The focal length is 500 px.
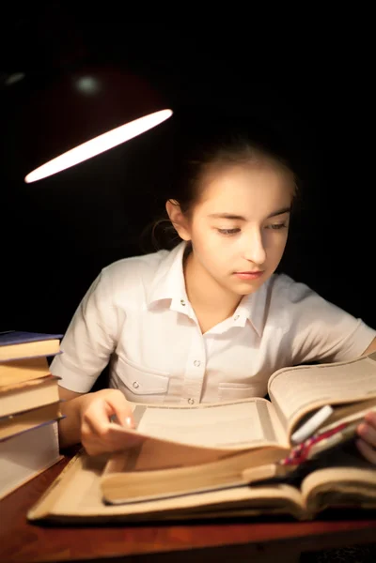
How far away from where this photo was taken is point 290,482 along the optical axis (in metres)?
0.67

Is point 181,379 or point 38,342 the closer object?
point 38,342

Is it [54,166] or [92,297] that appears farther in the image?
[92,297]

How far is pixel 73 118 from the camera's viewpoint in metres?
0.69

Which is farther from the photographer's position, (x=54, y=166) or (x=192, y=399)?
(x=192, y=399)

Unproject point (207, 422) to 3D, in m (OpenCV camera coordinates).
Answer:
(0.03, 0.23, 0.80)

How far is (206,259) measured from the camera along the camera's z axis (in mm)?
939

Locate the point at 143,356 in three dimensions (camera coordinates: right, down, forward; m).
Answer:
(-0.09, 0.16, 1.05)

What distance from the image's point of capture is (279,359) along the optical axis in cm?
106

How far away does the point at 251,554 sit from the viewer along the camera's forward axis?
0.62 m

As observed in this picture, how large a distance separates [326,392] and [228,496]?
21 cm

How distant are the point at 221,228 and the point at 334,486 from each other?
46 cm

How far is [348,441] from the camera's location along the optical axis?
0.68 metres

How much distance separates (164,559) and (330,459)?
0.26m

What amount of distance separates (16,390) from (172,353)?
372 mm

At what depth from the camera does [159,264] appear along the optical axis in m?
1.13

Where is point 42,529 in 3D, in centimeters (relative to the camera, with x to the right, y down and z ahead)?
(-19, 32, 64)

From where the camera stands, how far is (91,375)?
105 cm

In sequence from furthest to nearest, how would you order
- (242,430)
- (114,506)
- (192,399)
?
(192,399), (242,430), (114,506)

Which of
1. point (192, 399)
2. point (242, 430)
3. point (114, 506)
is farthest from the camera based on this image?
point (192, 399)

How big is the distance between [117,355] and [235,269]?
363 millimetres

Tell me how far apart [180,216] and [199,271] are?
0.44ft

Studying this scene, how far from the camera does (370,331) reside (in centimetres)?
104
